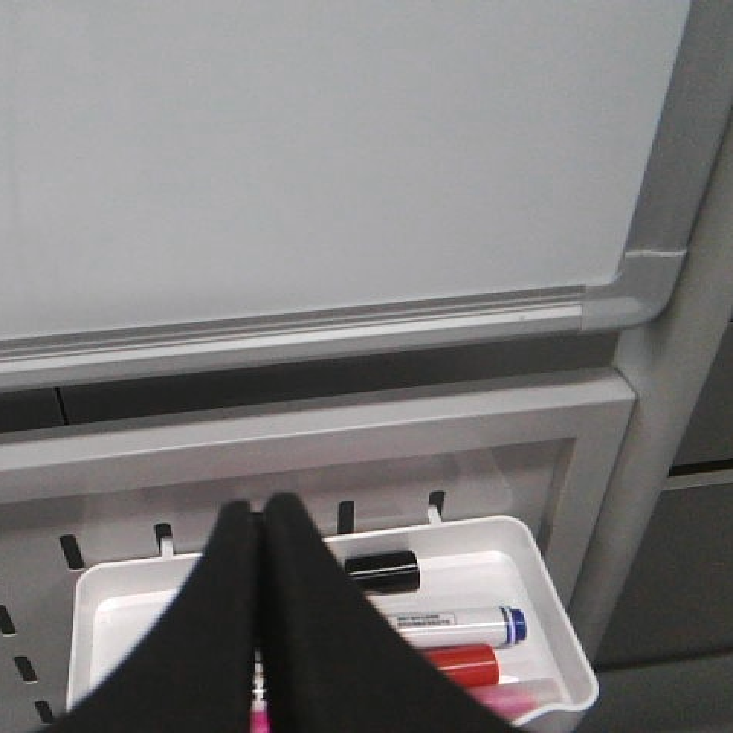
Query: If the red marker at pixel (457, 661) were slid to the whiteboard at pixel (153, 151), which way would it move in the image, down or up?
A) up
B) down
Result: A) up
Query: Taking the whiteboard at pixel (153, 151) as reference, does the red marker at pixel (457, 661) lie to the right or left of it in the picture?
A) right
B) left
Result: A) right
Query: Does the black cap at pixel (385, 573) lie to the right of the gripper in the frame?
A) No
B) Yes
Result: B) Yes
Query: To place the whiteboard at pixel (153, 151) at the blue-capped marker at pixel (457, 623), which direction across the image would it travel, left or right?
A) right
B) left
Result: A) right
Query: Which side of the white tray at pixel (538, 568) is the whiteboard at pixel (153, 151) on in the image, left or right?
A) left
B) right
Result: A) left
